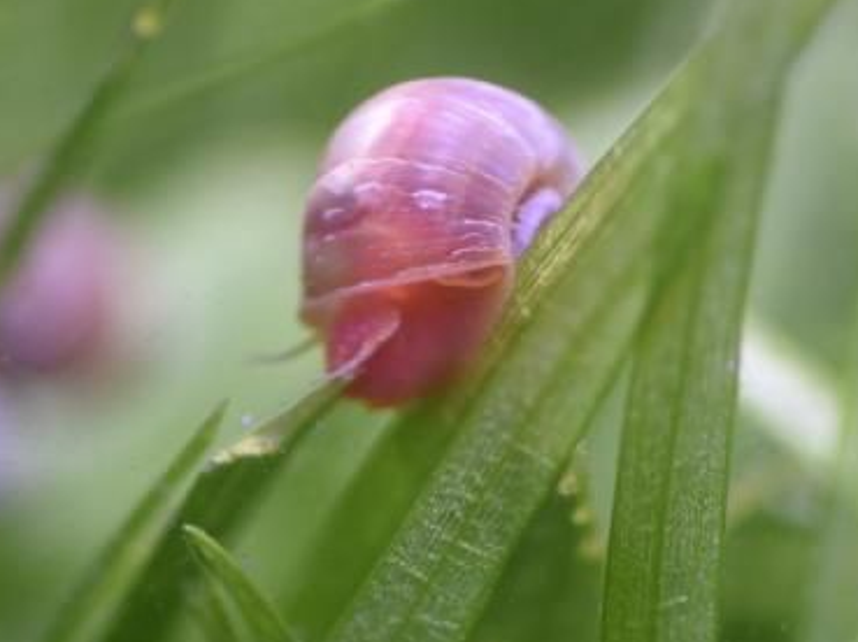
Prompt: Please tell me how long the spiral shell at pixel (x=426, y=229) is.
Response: Approximately 1.5 cm

